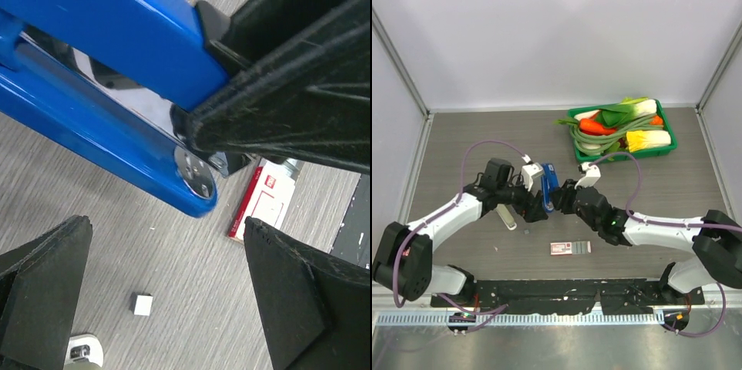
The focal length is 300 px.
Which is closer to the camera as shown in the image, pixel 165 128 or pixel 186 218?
pixel 165 128

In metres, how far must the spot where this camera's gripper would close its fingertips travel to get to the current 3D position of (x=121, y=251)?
0.090

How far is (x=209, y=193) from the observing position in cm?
12.7

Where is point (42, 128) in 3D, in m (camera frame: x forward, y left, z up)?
(0.093, 0.045, 0.018)

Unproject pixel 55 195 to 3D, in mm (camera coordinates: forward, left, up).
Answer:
(208, 91, -7)

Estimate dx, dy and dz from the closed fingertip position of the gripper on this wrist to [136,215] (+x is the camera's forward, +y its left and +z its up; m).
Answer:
(0.081, 0.028, -0.004)

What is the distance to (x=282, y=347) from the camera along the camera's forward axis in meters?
0.100

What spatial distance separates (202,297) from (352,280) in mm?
191

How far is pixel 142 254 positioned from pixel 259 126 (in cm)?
16.6

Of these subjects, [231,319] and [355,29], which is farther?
[231,319]

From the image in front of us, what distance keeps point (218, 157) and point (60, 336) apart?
9.0 cm

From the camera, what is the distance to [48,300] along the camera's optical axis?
0.096m

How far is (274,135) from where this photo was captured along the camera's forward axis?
0.093m

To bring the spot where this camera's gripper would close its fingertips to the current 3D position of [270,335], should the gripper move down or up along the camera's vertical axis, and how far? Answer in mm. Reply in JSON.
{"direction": "down", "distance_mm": 37}

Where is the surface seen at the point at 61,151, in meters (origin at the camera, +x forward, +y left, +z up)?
(0.210, 0.088, 0.024)

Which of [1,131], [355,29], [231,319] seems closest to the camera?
[355,29]

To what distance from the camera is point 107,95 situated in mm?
105

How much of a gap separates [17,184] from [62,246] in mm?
116

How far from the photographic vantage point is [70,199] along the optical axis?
0.694 ft

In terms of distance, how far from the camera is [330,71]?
0.249 ft

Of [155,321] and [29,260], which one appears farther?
[155,321]

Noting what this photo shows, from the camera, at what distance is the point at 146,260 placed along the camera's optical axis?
0.759 feet

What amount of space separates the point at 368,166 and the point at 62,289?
11.2cm

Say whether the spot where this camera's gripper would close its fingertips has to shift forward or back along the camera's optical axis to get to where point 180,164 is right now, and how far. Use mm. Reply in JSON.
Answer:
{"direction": "back", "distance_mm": 28}

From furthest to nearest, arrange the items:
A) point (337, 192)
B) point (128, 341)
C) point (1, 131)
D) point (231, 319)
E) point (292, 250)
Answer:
1. point (337, 192)
2. point (231, 319)
3. point (128, 341)
4. point (1, 131)
5. point (292, 250)

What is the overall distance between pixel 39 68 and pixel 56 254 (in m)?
0.061

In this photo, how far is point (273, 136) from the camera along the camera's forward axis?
0.094 metres
